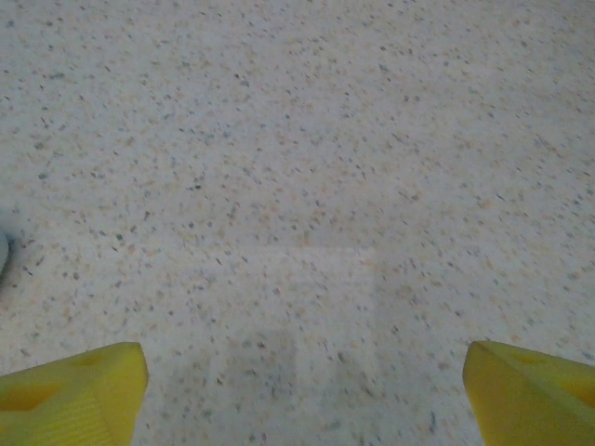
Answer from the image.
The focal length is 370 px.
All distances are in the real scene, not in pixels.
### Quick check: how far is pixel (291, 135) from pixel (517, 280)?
0.137 metres or so.

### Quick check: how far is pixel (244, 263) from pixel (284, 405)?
0.063 metres or so.

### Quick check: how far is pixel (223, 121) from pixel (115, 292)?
0.101 metres or so.

